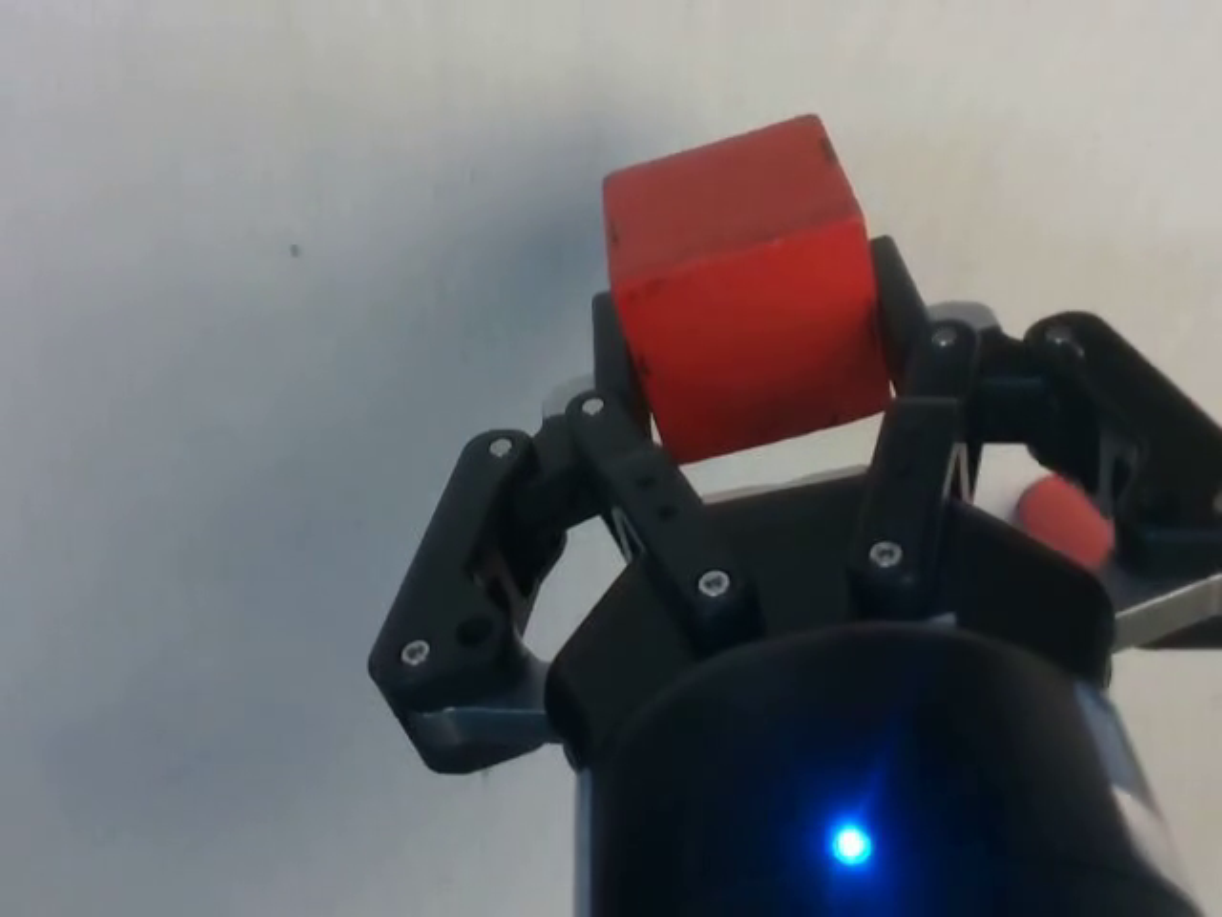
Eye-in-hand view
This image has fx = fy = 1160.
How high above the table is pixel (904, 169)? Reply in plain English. It's 0.0 centimetres up.
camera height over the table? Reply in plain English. The camera is at 33.8 centimetres.
